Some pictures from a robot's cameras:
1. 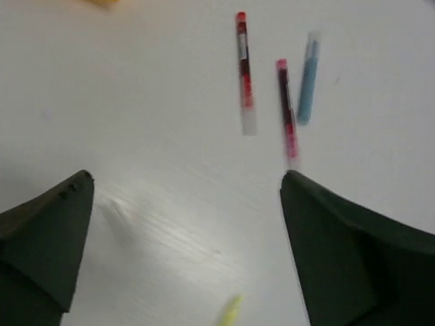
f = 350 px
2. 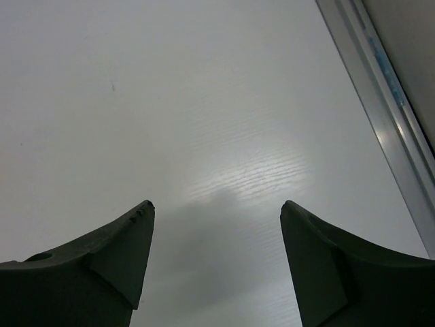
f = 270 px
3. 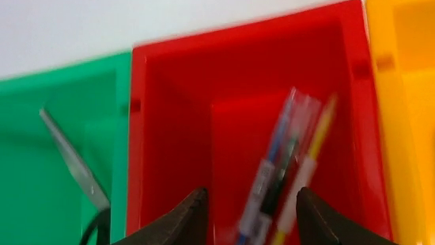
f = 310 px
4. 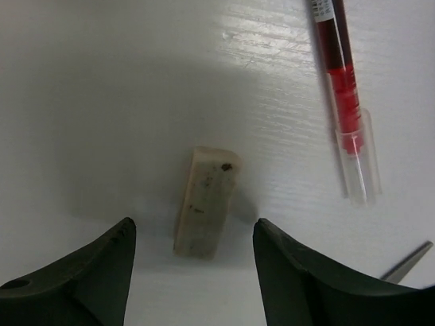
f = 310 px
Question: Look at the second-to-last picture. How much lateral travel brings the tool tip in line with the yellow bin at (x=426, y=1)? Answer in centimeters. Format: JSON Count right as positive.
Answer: {"right_cm": 7.1}

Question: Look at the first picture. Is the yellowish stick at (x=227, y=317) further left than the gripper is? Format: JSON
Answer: {"answer": false}

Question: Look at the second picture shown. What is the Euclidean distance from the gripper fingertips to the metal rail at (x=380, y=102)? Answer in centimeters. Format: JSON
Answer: {"answer_cm": 28.1}

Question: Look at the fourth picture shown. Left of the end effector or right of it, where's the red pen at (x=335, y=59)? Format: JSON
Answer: {"answer": "right"}

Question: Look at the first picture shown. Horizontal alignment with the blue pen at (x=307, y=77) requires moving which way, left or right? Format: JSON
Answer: {"answer": "right"}

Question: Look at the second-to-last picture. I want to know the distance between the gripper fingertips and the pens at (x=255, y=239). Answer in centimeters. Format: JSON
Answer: {"answer_cm": 6.0}

